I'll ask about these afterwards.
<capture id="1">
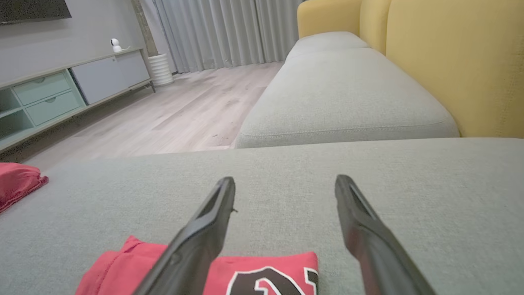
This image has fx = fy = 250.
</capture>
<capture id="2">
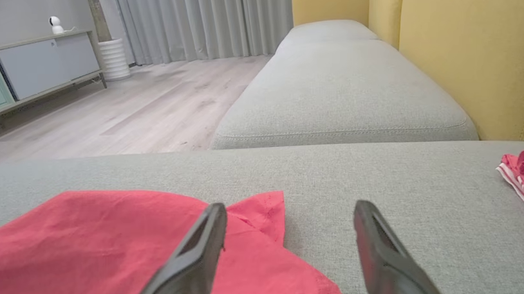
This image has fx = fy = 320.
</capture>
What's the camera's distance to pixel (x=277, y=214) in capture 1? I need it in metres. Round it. 0.29
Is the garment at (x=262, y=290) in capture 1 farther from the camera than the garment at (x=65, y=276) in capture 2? No.
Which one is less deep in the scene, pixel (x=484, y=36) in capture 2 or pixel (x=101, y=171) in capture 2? pixel (x=101, y=171) in capture 2
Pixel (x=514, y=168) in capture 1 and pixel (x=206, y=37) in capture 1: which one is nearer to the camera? pixel (x=514, y=168) in capture 1
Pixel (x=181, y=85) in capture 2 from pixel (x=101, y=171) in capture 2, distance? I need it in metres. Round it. 2.47
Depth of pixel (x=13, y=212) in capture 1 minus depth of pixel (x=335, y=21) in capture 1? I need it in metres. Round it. -2.07
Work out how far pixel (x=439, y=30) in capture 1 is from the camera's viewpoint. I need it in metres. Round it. 0.69
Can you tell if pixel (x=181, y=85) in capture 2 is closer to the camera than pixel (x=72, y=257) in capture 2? No.
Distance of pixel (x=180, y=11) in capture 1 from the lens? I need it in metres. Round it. 3.71
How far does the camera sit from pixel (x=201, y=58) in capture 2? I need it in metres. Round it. 3.99
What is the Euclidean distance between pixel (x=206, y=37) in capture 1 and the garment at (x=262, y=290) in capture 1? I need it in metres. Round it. 4.09
